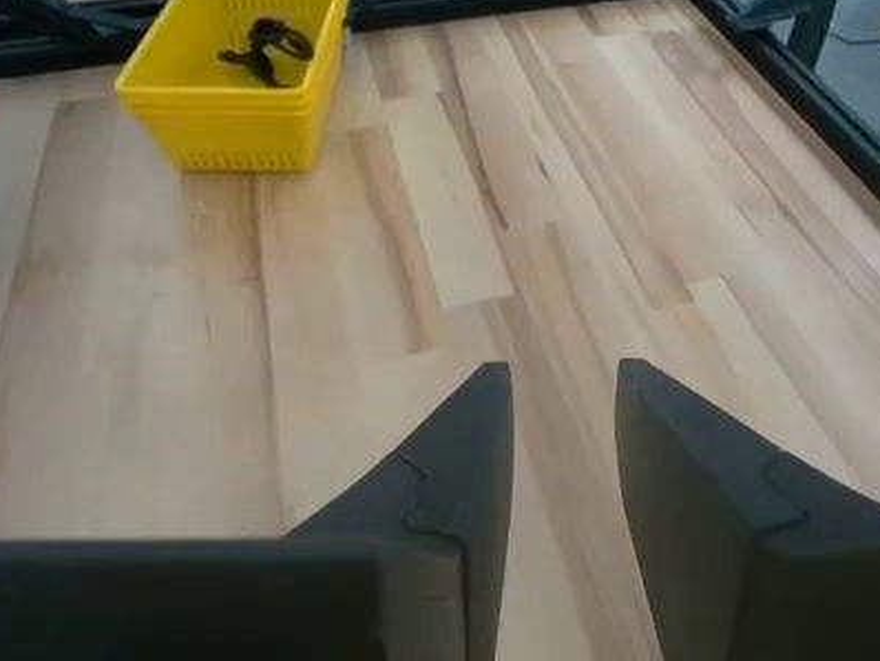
Prompt: Is the gap between the fingertips and the yellow bin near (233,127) smaller than 8.7 inches? Return a boolean.
Response: False

